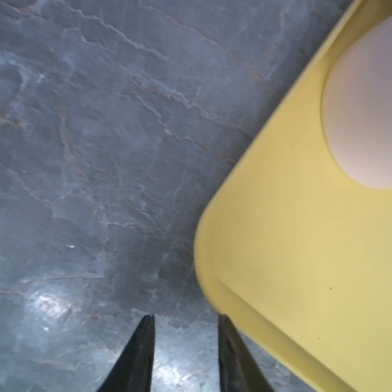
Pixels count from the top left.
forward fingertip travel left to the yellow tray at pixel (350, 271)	3.3 centimetres
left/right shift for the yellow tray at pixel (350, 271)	Right 9.6 centimetres
